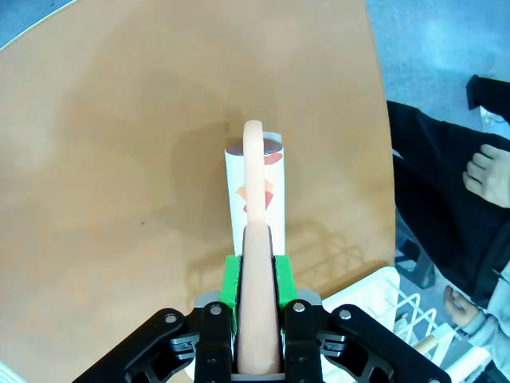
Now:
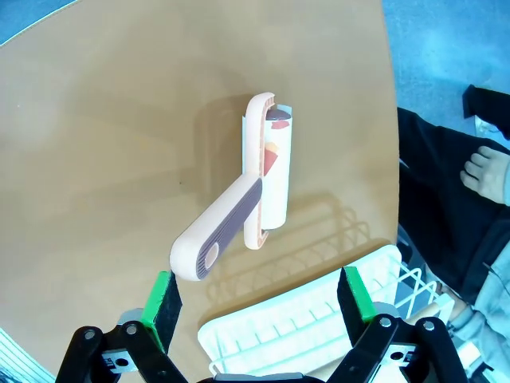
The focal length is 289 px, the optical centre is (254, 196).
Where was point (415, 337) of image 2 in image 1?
on the gripper
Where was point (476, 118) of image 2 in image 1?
[481, 109]
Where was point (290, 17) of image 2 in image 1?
[251, 24]
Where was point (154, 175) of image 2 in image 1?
[115, 217]
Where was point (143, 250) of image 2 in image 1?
[115, 289]
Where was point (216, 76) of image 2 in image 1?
[168, 105]
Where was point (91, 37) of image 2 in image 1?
[33, 76]
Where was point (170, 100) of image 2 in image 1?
[121, 136]
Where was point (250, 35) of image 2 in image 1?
[204, 52]
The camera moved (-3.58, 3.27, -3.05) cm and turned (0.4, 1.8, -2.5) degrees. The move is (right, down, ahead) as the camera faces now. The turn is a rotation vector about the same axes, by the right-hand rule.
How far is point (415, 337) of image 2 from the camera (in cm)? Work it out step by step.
In image 1: it moves with the camera, so can't triangulate
Depth by eye ≈ 9.0 cm
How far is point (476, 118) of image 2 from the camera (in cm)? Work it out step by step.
In image 1: (481, 109)
Lens distortion: too large to triangulate
Depth by eye ≈ 147.4 cm
